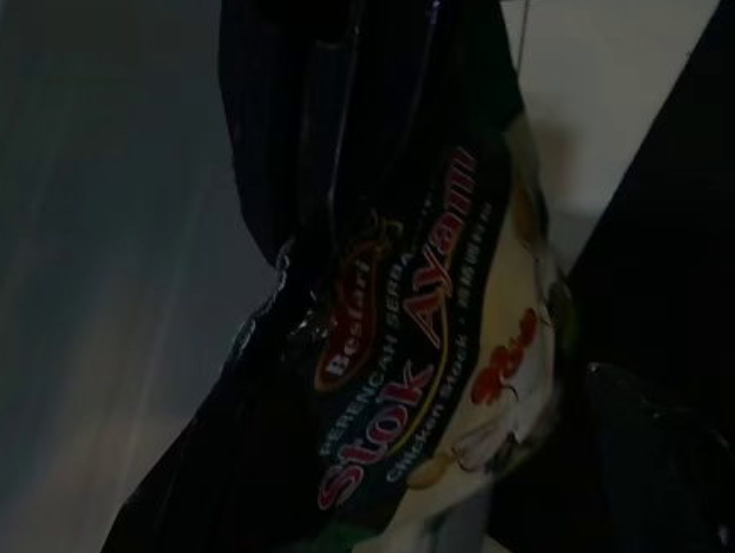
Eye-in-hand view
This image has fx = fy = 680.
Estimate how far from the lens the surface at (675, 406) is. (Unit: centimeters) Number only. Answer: 9.2
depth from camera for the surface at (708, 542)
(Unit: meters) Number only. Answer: 0.076
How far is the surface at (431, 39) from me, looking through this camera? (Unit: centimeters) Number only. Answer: 8.9
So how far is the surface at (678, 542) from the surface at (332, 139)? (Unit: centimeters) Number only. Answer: 6.8
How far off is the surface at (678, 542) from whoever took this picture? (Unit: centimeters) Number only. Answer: 8.2
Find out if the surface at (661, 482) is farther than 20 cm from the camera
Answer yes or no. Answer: no
